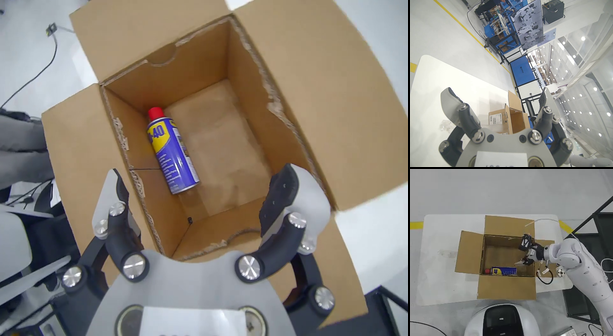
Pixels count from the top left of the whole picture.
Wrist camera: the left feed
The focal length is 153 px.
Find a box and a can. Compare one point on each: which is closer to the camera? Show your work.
Box: pixel (287, 79), depth ≈ 18.7 cm
Can: pixel (172, 156), depth ≈ 30.9 cm
Compare the depths: 18.7 < 30.9
Closer to the camera: box
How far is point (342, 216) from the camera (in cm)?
31.1
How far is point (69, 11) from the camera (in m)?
1.126
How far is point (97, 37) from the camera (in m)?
0.227
